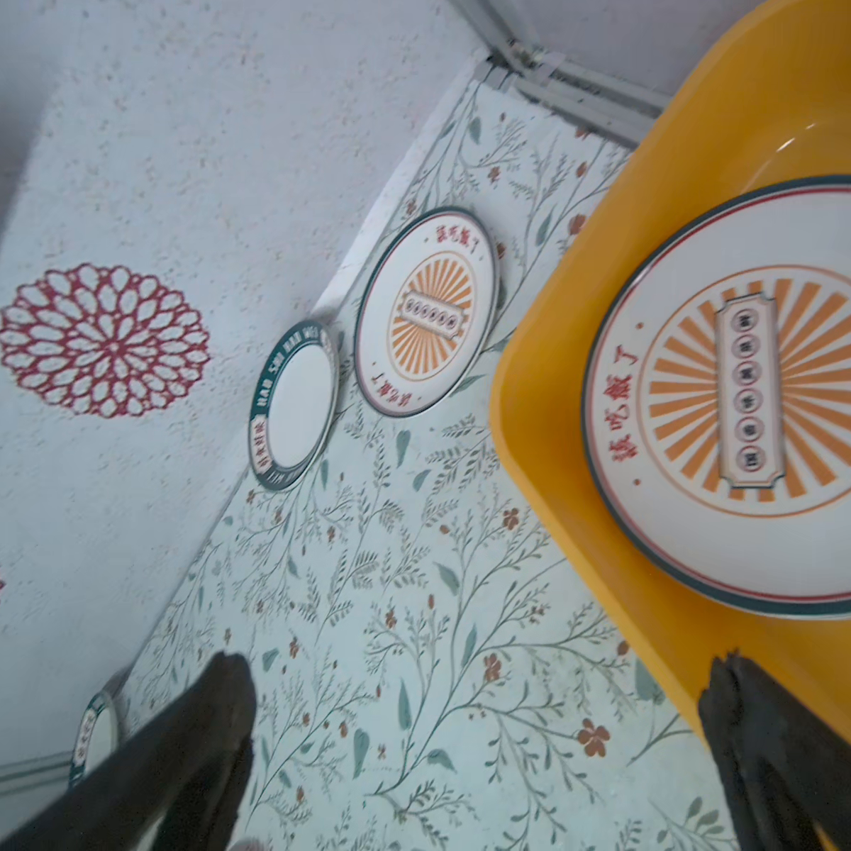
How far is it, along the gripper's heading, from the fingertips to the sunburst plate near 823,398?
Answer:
12.4cm
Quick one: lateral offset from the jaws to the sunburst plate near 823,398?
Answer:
14.7cm right
